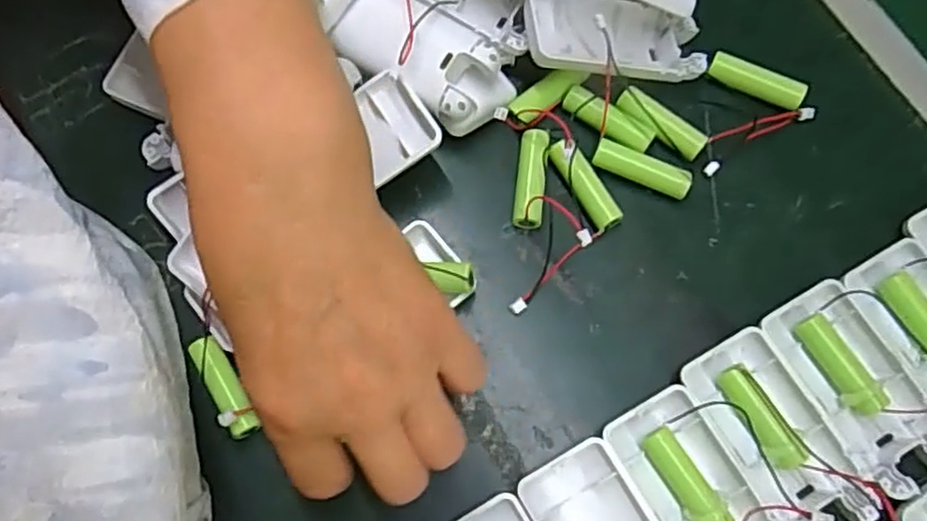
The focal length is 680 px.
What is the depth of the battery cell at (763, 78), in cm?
35.8
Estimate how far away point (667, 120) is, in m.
0.34
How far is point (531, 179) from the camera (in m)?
0.34
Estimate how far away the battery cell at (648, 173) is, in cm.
34.4
